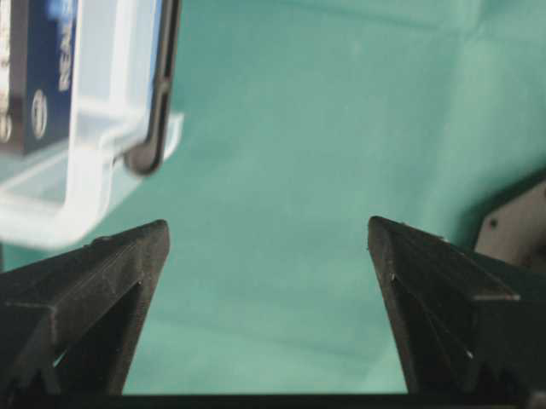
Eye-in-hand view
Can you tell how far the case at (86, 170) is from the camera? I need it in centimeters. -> 22.4 cm
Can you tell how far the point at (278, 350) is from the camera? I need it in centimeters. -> 42.8 cm
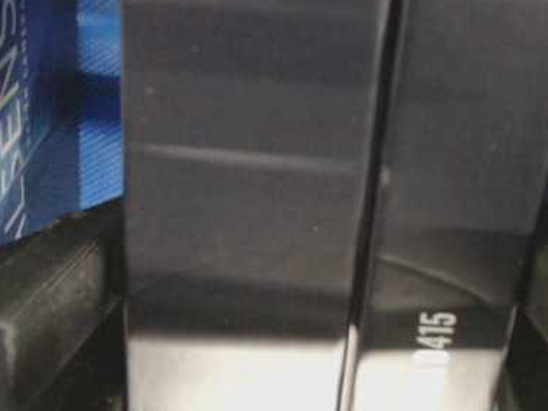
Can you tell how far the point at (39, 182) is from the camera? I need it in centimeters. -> 17.7 cm
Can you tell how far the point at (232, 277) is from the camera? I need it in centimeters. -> 11.1 cm
